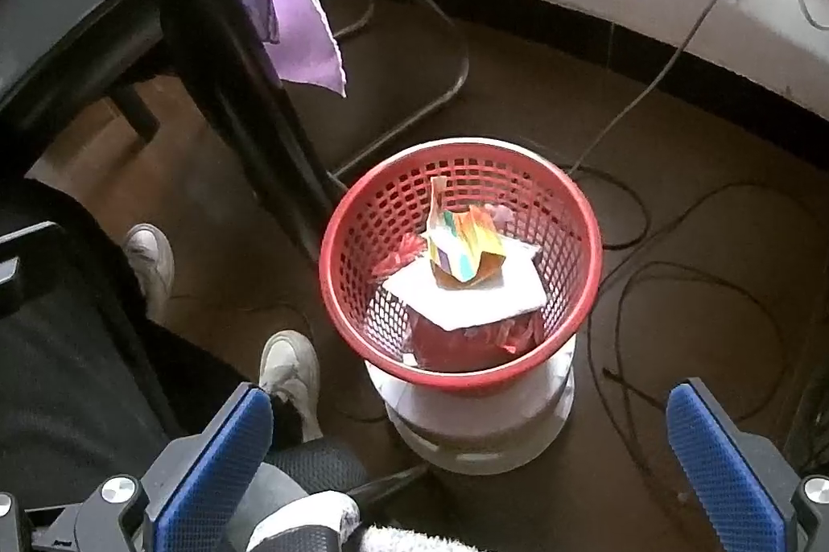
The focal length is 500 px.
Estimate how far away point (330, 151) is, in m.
1.01
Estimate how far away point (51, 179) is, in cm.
106.4
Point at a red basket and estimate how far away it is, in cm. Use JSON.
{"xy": [386, 206], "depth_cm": 42.9}
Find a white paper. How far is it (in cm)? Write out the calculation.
Location: (516, 289)
Opposite edges: (404, 302), (536, 271)
Span in pixels = √((536 − 404)² + (302 − 271)²) = 136 px
True span ≈ 10.9 cm
Distance = focal length × true span ÷ span in pixels = 500 × 10.9 ÷ 136 = 40.1 cm
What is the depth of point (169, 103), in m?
1.13
